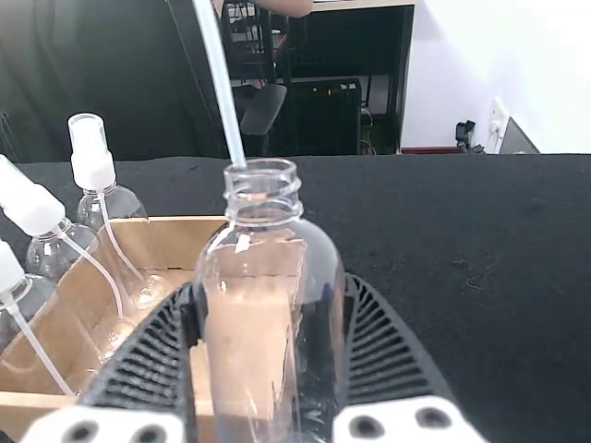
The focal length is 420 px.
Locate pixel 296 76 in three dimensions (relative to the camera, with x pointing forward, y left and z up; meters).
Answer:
(1.972, -0.031, 0.664)

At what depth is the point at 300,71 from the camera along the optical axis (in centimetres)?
196.7

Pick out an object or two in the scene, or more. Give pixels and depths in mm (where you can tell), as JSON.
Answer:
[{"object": "open clear bottle", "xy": [268, 313]}, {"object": "box", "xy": [176, 241], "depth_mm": 316}]

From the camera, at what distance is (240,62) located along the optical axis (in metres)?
1.61

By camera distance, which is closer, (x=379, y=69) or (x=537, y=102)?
(x=537, y=102)

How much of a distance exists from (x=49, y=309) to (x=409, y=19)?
77.31 inches

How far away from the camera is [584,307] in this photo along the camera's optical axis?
0.27 meters

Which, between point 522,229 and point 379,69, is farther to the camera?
point 379,69

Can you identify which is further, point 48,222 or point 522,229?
point 522,229

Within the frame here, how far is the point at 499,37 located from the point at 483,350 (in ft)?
5.19

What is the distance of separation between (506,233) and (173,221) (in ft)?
0.84

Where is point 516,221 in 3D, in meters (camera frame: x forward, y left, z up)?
(0.339, -0.182, -0.003)

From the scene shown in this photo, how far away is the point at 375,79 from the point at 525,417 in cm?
200.0

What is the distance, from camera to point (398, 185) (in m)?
0.40

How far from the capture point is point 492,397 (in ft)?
0.76

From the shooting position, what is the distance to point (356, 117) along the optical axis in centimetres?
204.8

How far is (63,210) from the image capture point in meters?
0.23

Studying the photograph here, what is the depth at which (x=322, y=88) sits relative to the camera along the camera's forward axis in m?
1.97
